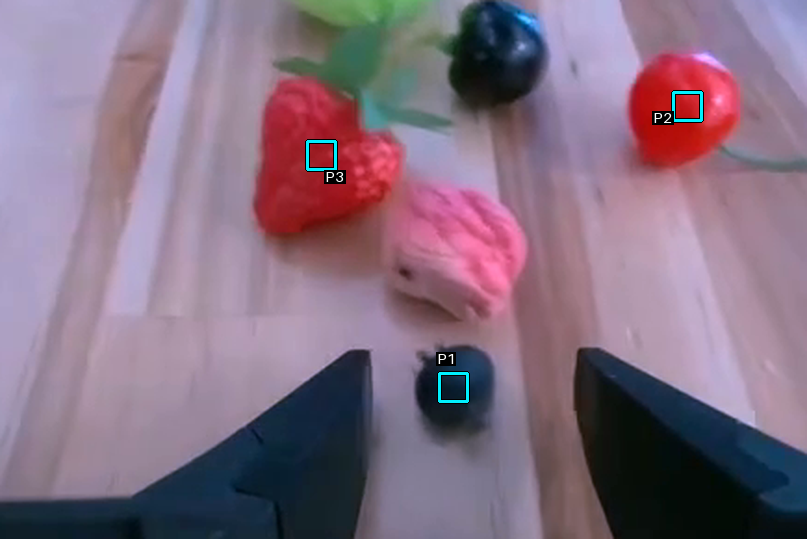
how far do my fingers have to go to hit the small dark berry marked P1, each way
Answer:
0.5 cm left, 0.1 cm down and 0.4 cm back
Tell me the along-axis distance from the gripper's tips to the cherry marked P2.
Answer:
About 4.2 cm
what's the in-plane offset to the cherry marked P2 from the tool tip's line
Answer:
4.7 cm right and 4.3 cm up
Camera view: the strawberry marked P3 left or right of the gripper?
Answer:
Left
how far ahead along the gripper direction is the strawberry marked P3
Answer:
About 2.3 cm
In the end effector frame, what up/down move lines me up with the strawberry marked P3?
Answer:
3.5 cm up
